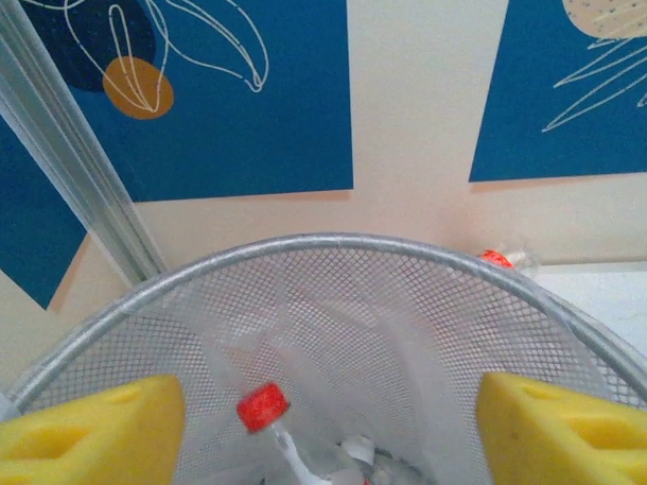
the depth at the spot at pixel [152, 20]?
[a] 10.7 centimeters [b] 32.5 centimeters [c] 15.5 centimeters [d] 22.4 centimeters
b
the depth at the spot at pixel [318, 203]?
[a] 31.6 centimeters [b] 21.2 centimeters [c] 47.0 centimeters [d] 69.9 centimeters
c
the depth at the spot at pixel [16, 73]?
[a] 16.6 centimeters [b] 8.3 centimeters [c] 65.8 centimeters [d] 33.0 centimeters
d
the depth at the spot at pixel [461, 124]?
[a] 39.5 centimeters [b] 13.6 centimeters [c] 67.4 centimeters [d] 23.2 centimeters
a
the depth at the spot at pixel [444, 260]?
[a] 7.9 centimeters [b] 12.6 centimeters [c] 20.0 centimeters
c
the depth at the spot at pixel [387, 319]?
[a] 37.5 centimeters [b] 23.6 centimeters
b
